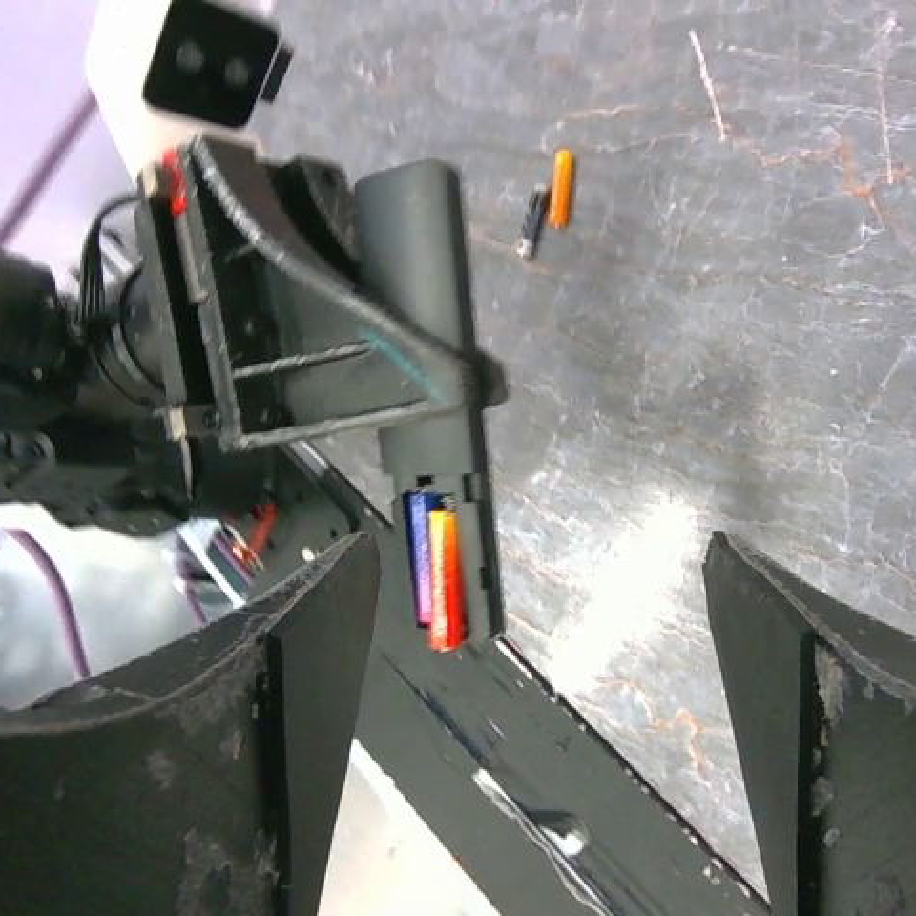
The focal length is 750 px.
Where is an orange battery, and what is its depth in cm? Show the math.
Position in the image: (563, 161)
Opposite edges: (557, 228), (565, 150)
Size in the image = sqrt((565 - 557)^2 + (228 - 150)^2) = 78 px
Real size ≈ 4.5 cm
Depth = focal length * real size / size in the image = 750 * 4.5 / 78 = 43.3 cm
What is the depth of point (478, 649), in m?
0.430
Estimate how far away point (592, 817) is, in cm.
38.6
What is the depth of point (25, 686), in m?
0.636
